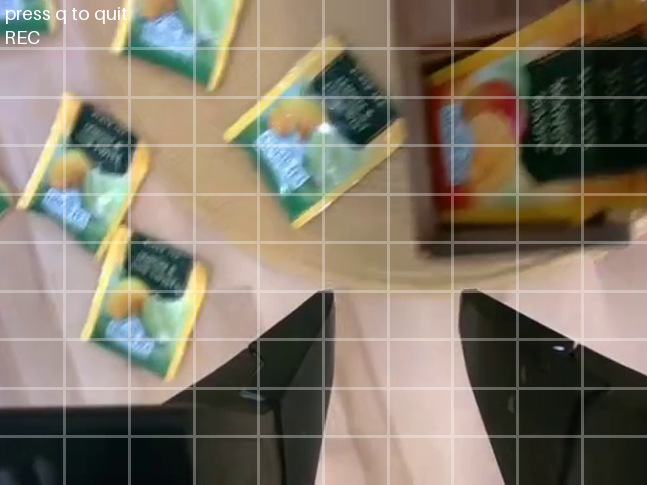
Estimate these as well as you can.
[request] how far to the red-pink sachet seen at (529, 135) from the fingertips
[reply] 83 mm
